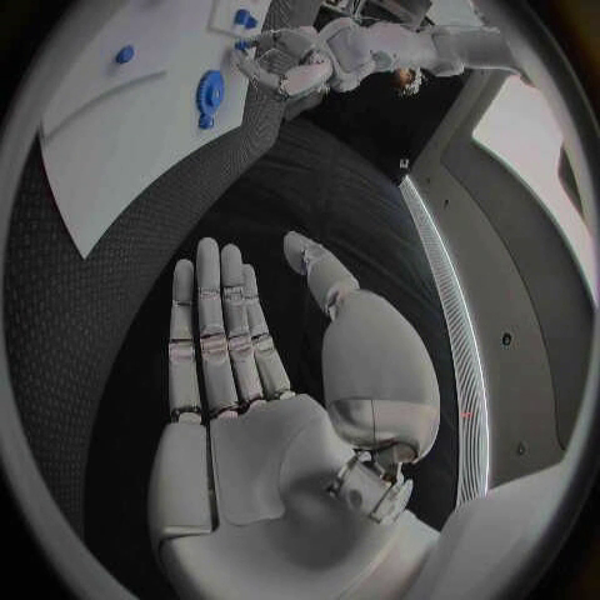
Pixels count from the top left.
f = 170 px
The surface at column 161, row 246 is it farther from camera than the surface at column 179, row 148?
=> yes
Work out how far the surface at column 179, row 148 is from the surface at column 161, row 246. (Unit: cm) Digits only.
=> 13.8
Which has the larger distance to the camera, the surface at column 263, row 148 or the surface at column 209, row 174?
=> surface at column 263, row 148
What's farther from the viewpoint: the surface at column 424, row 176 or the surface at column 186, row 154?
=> surface at column 424, row 176
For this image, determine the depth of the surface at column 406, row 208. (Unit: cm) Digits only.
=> 218.3
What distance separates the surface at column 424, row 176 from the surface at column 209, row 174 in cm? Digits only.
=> 302.4
